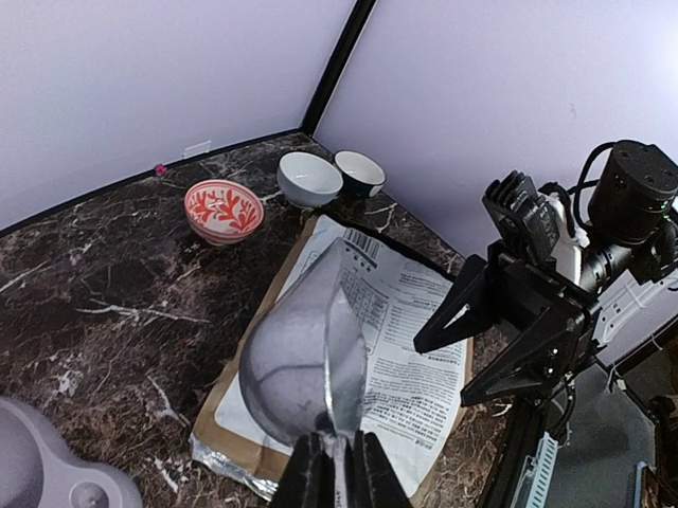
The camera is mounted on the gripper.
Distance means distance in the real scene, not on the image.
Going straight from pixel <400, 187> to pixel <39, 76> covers 766 millimeters.
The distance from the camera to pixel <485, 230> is 775 millimeters.
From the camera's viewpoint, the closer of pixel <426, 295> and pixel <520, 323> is pixel <520, 323>.
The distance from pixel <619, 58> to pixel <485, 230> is 483 millimeters.
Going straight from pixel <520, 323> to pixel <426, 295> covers 201 millimeters.
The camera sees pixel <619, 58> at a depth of 465 millimeters.
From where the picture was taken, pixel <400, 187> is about 860 millimeters away.
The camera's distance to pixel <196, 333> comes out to 410 millimeters.
